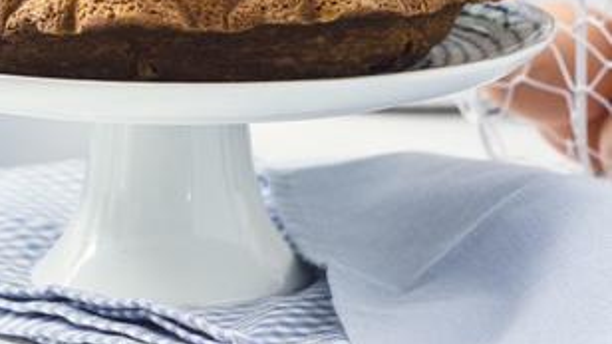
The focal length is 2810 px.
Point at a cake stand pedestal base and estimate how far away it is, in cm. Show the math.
Pixel: (171, 221)
Endpoints: (78, 211), (281, 235)
Size in the image = √((281 − 78)² + (235 − 211)²) = 204 px
True size ≈ 7.4 cm
Depth = focal length × true size / size in the image = 2810 × 7.4 / 204 = 101.9 cm
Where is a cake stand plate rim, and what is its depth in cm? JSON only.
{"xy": [155, 94], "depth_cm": 92.0}
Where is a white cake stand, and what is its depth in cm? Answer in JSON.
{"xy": [169, 144], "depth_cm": 102.0}
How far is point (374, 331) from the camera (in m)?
0.951
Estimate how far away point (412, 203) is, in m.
1.065
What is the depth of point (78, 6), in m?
0.939
